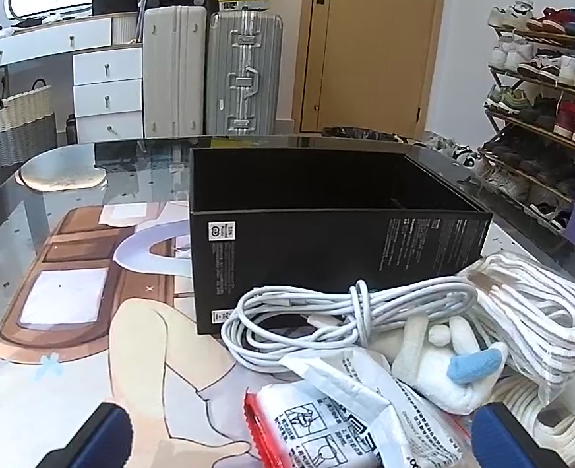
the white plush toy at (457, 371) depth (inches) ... 6.2
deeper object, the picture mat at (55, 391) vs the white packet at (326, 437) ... picture mat
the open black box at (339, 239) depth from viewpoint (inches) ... 8.1
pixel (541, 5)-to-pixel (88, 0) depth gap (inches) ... 10.3
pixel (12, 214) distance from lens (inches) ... 13.9
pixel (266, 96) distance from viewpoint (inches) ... 73.1
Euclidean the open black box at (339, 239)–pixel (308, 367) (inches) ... 3.2
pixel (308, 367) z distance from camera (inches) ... 5.6
